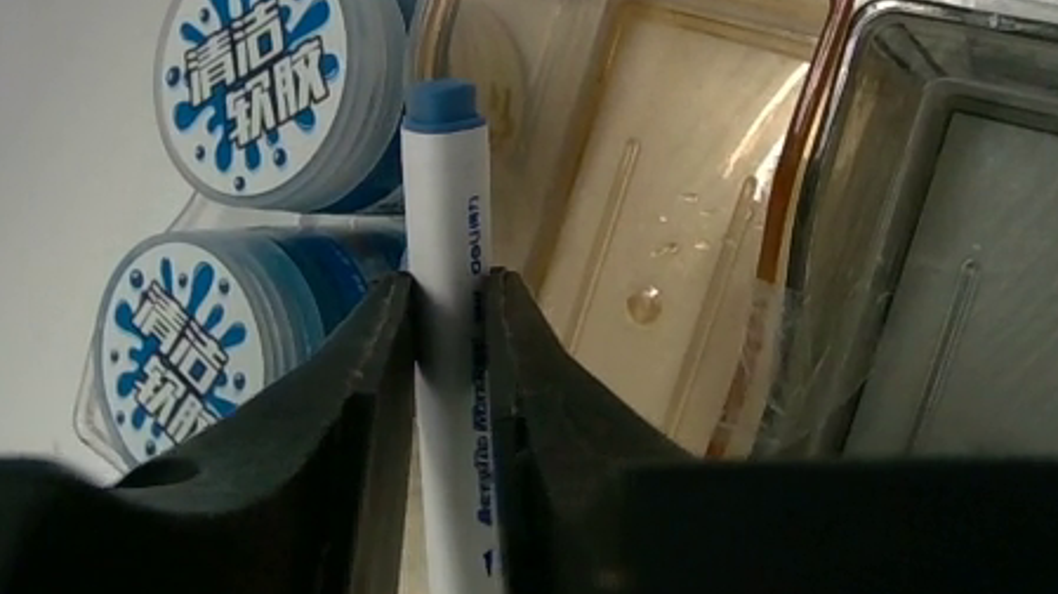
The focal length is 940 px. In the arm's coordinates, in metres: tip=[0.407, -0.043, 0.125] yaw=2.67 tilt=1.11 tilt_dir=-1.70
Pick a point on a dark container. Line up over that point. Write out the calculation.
Dark container: at (1047, 220)
Going straight down, the gripper lands at: (452, 299)
Offset right in the picture ~ 0.077 m
Offset up in the picture ~ 0.014 m
Picture right, in the arm's axes = (cos(yaw), sin(yaw)) = (cos(2.67), sin(2.67)) = (-0.891, 0.454)
Picture up, in the arm's axes = (-sin(yaw), cos(yaw)) = (-0.454, -0.891)
Move = offset right * picture right + offset up * picture up = 0.077 * (-0.891, 0.454) + 0.014 * (-0.454, -0.891) = (-0.075, 0.022) m
Goal = tip + move = (0.407, -0.043) + (-0.075, 0.022) = (0.332, -0.021) m
Distance to move = sqrt((-0.075)**2 + 0.022**2) = 0.078 m
Already lined up (within 0.02 m)? 0.078 >= 0.02, so no
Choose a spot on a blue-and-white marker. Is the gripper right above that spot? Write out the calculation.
Blue-and-white marker: at (453, 196)
Going straight down, the gripper lands at: (452, 299)
Offset right in the picture ~ 0.007 m
Offset up in the picture ~ 0.016 m
Picture right, in the arm's axes = (cos(yaw), sin(yaw)) = (cos(2.67), sin(2.67)) = (-0.891, 0.454)
Picture up, in the arm's axes = (-sin(yaw), cos(yaw)) = (-0.454, -0.891)
Move = offset right * picture right + offset up * picture up = 0.007 * (-0.891, 0.454) + 0.016 * (-0.454, -0.891) = (-0.014, -0.011) m
Goal = tip + move = (0.407, -0.043) + (-0.014, -0.011) = (0.393, -0.054) m
Distance to move = sqrt((-0.014)**2 + (-0.011)**2) = 0.018 m
Lined up (within 0.02 m)? 0.018 < 0.02, so yes
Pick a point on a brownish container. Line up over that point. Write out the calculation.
Brownish container: at (670, 149)
Going straight down, the gripper lands at: (452, 299)
Offset right in the picture ~ -0.002 m
Offset up in the picture ~ 0.036 m
Picture right, in the arm's axes = (cos(yaw), sin(yaw)) = (cos(2.67), sin(2.67)) = (-0.891, 0.454)
Picture up, in the arm's axes = (-sin(yaw), cos(yaw)) = (-0.454, -0.891)
Move = offset right * picture right + offset up * picture up = -0.002 * (-0.891, 0.454) + 0.036 * (-0.454, -0.891) = (-0.015, -0.033) m
Goal = tip + move = (0.407, -0.043) + (-0.015, -0.033) = (0.392, -0.076) m
Distance to move = sqrt((-0.015)**2 + (-0.033)**2) = 0.036 m
Already lined up (within 0.02 m)? 0.036 >= 0.02, so no
